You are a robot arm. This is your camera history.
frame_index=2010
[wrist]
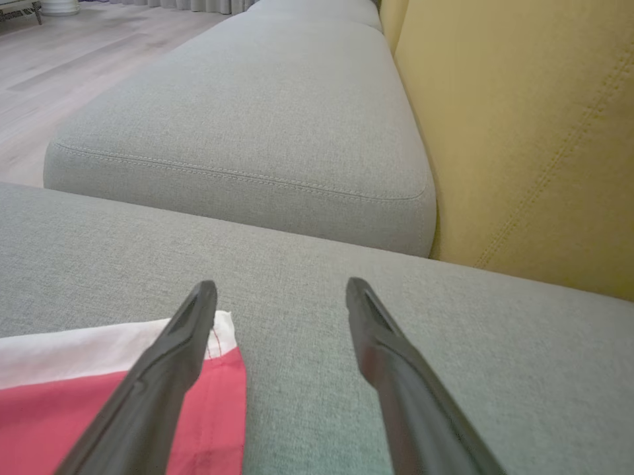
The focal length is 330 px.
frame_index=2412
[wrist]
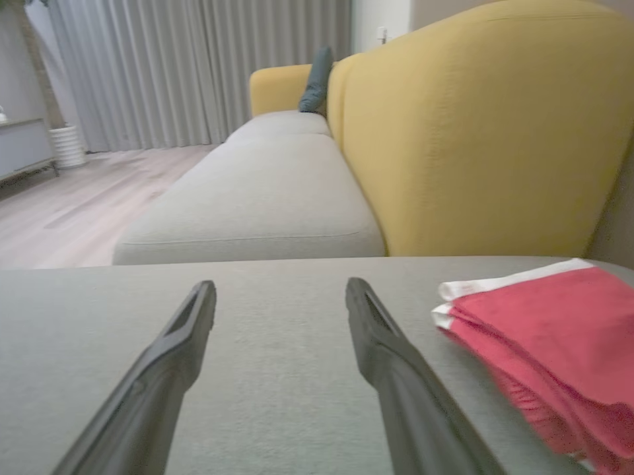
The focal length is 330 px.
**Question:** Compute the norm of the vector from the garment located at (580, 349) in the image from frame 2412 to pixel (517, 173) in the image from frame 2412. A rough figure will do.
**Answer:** 14 inches

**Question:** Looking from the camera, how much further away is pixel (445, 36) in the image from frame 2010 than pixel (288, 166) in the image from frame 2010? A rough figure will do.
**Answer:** 10 inches

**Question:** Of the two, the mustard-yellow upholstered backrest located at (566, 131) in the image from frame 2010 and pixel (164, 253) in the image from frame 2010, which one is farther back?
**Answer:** the mustard-yellow upholstered backrest located at (566, 131) in the image from frame 2010

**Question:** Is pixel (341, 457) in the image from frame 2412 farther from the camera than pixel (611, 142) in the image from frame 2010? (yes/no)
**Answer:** no

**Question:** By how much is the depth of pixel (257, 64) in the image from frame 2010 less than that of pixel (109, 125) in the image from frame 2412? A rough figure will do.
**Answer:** 115 inches

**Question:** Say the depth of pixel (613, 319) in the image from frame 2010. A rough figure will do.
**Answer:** 10 inches

